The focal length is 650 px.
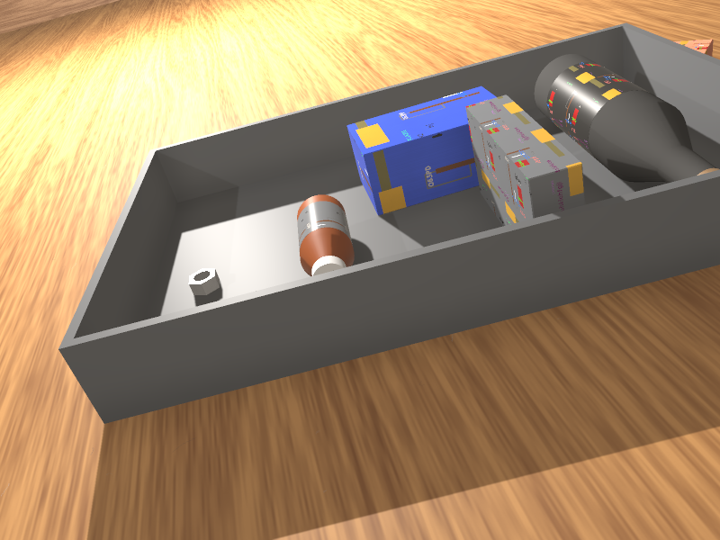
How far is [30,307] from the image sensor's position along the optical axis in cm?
68.7

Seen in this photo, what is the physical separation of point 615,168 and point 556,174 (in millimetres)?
157

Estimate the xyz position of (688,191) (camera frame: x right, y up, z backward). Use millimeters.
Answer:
(228, 55, -451)

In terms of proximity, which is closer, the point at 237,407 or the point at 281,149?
the point at 237,407

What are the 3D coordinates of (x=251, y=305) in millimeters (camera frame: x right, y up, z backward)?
(-76, -25, -458)

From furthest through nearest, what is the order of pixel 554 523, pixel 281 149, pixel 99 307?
1. pixel 281 149
2. pixel 99 307
3. pixel 554 523

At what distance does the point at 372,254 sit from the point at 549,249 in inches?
7.58

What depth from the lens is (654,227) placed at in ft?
1.520

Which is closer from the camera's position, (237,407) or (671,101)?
(237,407)

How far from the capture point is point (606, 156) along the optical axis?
58.9 cm

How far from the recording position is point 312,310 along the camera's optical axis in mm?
466

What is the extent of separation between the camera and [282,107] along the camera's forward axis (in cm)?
108.2

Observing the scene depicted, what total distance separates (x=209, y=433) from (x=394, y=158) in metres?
0.323

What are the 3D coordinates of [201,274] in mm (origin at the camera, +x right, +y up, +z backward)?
(-154, -4, -631)

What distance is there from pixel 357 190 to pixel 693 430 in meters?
0.451

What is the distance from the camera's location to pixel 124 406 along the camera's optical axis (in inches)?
19.31

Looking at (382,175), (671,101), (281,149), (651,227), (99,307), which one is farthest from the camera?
(281,149)

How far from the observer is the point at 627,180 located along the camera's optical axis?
600 mm

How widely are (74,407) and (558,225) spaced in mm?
401

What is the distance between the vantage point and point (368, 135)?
0.677 metres

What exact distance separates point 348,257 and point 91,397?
0.761 feet

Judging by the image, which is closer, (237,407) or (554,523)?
(554,523)

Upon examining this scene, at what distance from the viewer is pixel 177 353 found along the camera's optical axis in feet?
1.546
